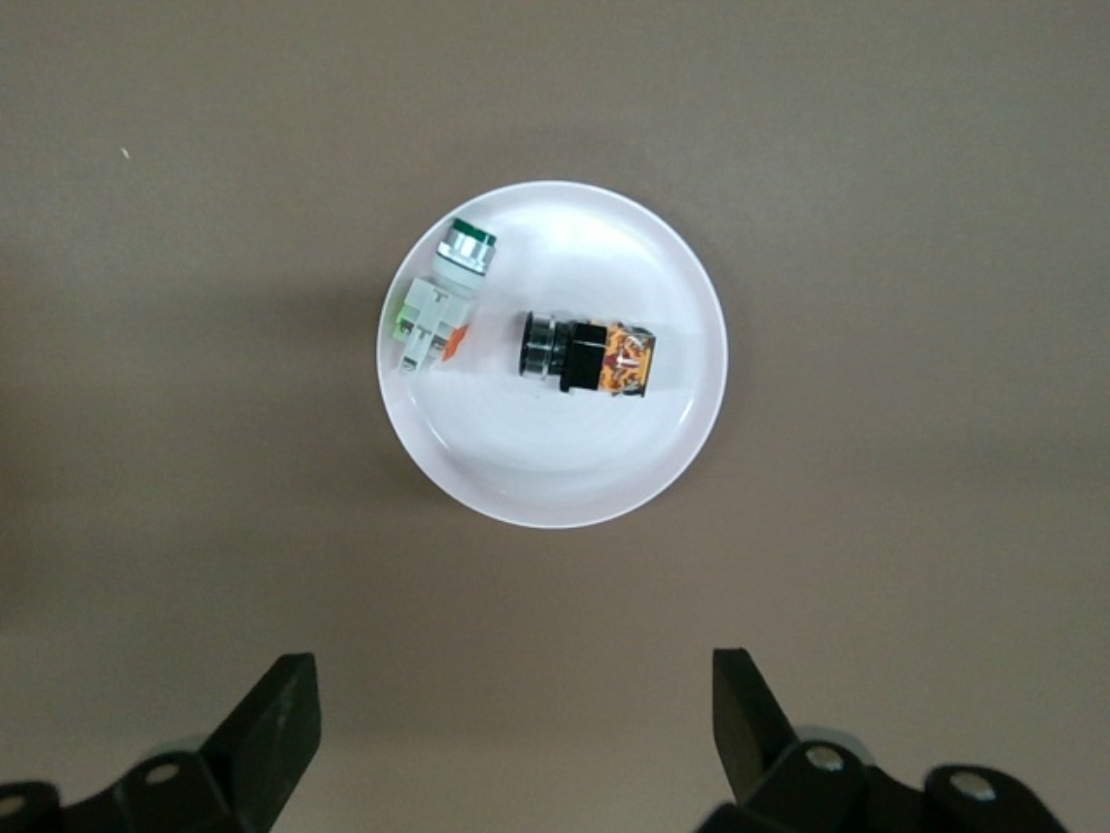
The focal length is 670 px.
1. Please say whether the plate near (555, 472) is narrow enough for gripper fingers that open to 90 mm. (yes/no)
no
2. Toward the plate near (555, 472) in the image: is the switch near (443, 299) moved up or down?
down
